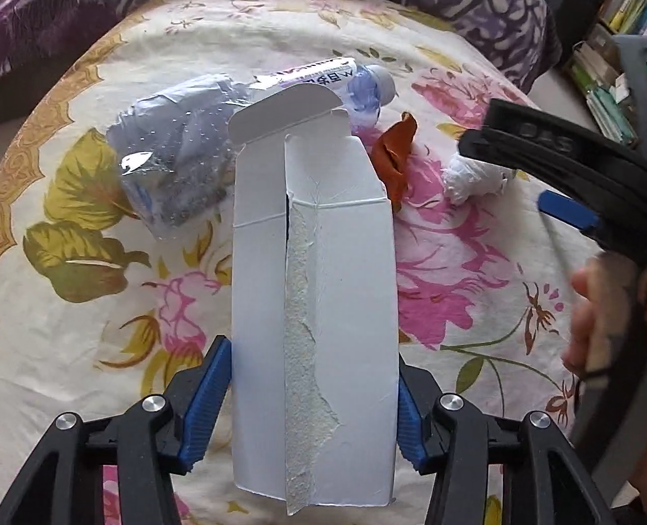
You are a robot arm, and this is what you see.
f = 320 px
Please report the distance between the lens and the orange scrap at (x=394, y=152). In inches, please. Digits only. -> 7.2
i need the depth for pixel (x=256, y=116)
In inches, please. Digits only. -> 5.1
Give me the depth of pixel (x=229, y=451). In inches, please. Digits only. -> 5.2
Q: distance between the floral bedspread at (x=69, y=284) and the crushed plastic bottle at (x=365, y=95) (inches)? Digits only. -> 8.7
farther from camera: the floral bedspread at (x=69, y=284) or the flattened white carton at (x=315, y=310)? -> floral bedspread
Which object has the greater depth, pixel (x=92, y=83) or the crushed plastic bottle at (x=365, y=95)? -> pixel (x=92, y=83)
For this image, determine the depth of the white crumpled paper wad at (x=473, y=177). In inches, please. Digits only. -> 7.1
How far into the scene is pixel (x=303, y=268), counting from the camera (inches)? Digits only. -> 4.2
